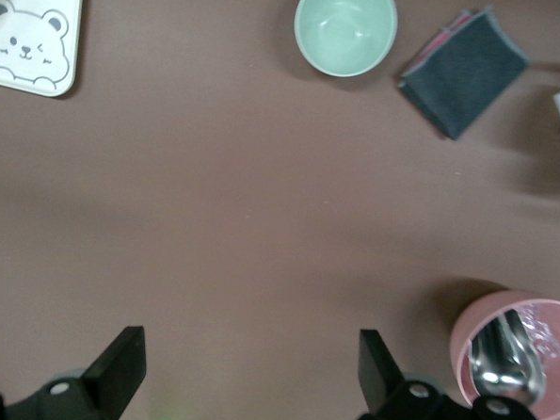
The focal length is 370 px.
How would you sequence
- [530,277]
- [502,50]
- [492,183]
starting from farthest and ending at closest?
[530,277]
[492,183]
[502,50]

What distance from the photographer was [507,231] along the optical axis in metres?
0.549

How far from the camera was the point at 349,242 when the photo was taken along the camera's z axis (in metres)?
0.554

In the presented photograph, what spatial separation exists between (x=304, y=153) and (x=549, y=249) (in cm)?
40.5

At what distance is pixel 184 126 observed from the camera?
1.680 feet

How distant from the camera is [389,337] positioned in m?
0.592

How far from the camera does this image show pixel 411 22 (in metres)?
0.479

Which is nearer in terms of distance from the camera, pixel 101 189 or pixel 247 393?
pixel 101 189

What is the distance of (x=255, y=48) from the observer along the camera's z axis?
19.18 inches

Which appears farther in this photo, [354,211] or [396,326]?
[396,326]

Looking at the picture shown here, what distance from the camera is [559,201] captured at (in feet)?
1.765

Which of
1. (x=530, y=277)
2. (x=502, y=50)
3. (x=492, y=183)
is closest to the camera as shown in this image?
(x=502, y=50)

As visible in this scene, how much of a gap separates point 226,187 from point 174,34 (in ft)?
0.718

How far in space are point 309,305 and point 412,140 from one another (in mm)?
295

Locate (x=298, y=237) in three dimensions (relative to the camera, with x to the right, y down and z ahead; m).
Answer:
(0.028, 0.042, 0.552)

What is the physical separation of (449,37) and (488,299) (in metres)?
0.368

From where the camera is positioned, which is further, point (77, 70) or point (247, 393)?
point (247, 393)

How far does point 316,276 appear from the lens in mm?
567

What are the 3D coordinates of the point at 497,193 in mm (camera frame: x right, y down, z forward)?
(321, -24, 535)

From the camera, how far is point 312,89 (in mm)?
500

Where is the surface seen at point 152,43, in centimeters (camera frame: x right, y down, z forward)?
(-17.3, -22.5, 48.5)

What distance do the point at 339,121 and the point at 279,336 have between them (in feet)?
1.146

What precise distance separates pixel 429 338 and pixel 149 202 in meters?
0.493
